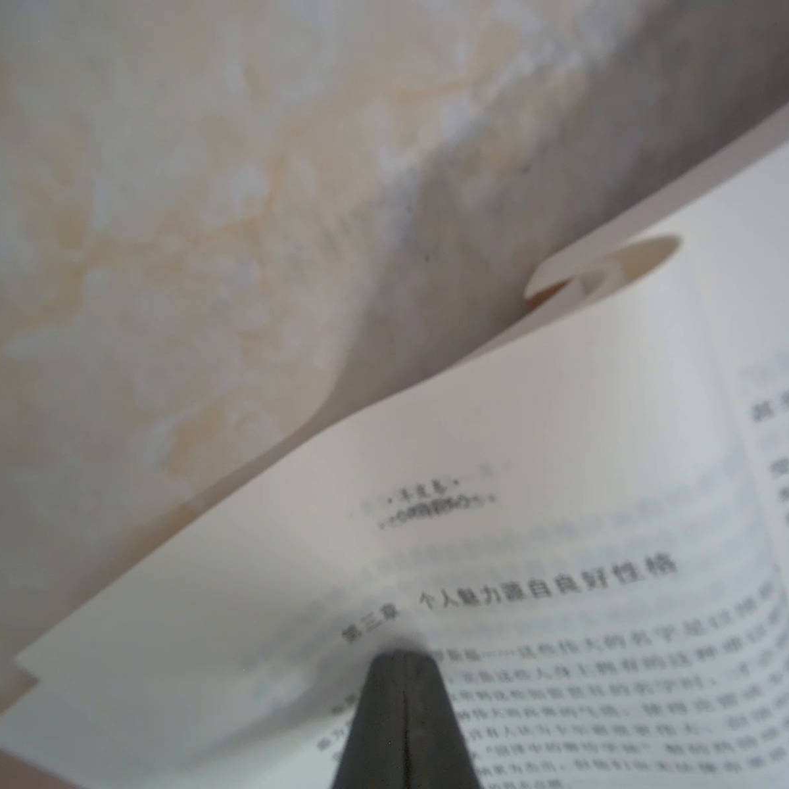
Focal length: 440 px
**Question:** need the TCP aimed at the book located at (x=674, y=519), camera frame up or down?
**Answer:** up

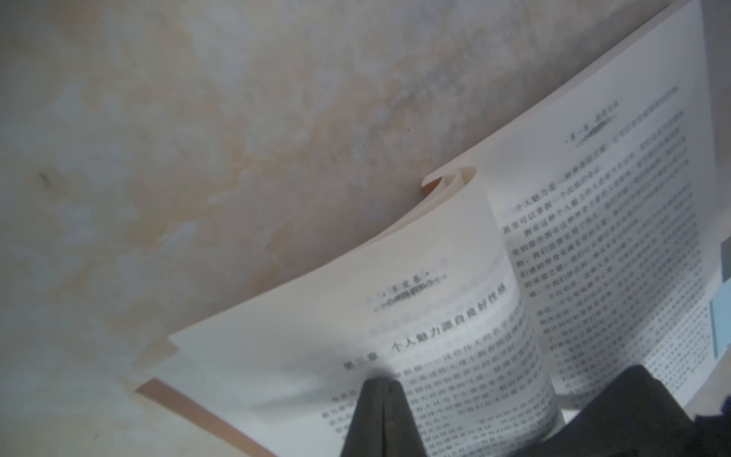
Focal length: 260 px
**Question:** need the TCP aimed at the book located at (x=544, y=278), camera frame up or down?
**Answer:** up

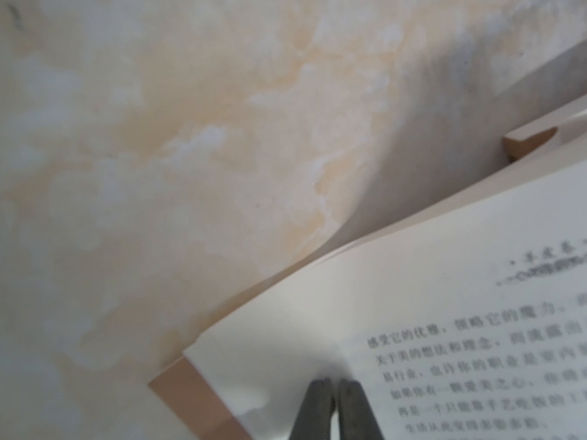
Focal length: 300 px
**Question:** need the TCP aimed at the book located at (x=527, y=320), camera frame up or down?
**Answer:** up

